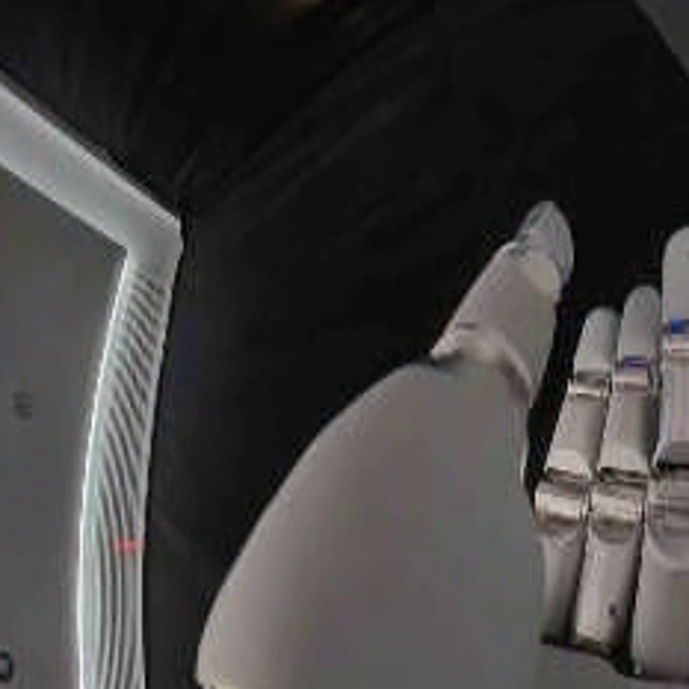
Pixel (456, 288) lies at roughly 75.9 centimetres from the camera.
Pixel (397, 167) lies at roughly 98.8 centimetres from the camera.
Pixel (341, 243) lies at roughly 104.6 centimetres from the camera.
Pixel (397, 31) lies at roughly 119.6 centimetres from the camera.
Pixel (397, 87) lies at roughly 109.7 centimetres from the camera.
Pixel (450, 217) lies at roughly 82.7 centimetres from the camera.
